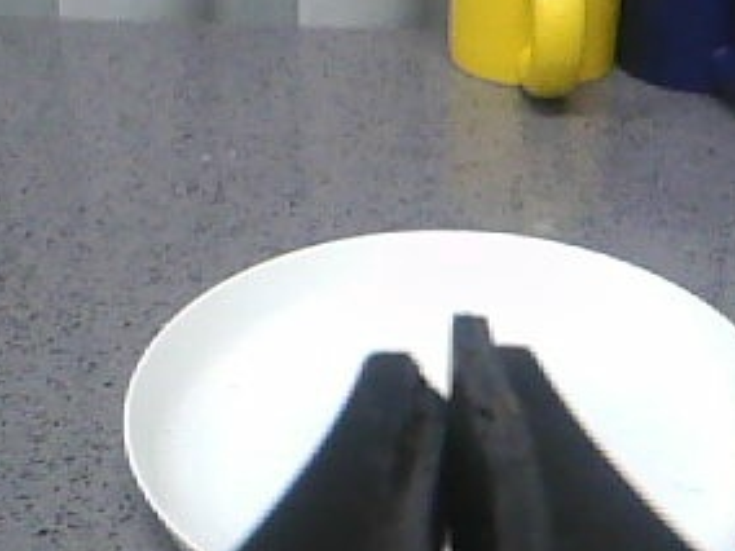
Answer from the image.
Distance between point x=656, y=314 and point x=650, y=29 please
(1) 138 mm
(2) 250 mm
(2) 250 mm
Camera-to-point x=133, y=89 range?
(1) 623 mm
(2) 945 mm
(1) 623 mm
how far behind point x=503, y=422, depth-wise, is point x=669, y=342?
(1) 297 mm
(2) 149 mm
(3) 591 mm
(1) 297 mm
